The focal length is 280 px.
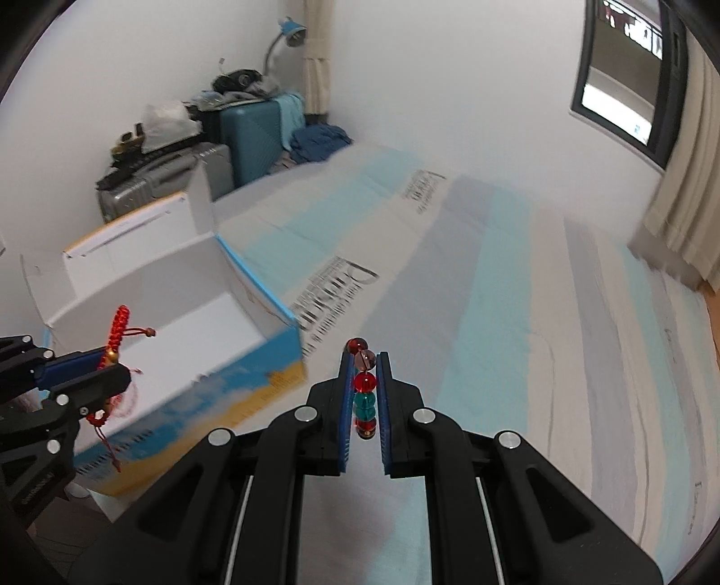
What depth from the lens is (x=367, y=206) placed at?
0.738 metres

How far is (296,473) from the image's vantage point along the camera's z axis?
5.9cm

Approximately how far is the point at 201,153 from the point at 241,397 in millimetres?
766

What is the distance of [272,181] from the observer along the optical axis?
814mm

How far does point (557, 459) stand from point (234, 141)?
113.4cm

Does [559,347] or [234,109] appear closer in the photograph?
[559,347]

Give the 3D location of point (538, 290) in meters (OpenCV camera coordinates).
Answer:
(0.403, -0.006, 0.562)

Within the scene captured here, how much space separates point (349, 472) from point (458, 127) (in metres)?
1.080

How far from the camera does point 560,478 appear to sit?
46mm

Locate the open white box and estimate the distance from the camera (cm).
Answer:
(148, 310), 33.2 cm

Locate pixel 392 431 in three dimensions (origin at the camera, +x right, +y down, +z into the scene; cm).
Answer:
(0.8, 4.1, 7.5)

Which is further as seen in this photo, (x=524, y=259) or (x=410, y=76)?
(x=410, y=76)

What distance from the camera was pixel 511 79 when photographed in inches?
26.15

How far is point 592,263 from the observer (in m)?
0.670

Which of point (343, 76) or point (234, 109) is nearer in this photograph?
point (234, 109)

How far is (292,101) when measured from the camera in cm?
85.6

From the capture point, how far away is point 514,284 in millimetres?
565

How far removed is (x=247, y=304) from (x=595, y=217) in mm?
1208
